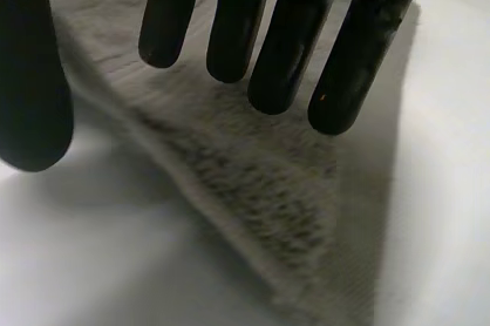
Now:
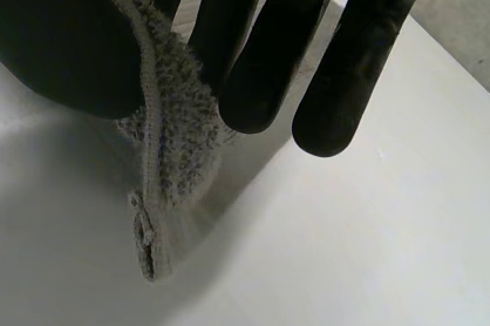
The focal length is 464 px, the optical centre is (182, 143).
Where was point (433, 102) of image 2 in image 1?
out of view
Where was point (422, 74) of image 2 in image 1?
out of view
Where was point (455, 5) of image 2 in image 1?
out of view
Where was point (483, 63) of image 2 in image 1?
out of view
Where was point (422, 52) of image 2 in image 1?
out of view
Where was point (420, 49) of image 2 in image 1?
out of view
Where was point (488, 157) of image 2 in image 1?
out of view
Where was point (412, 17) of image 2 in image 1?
out of view
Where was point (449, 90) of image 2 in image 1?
out of view
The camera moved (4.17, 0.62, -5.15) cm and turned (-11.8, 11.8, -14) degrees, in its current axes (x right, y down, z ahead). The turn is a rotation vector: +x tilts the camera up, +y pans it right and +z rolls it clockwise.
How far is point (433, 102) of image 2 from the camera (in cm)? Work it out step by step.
Match in image 1: out of view, so can't triangulate
Depth by eye ≈ 48.0 cm
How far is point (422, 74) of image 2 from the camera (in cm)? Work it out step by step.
Match in image 1: out of view, so can't triangulate
Depth by eye ≈ 50.6 cm
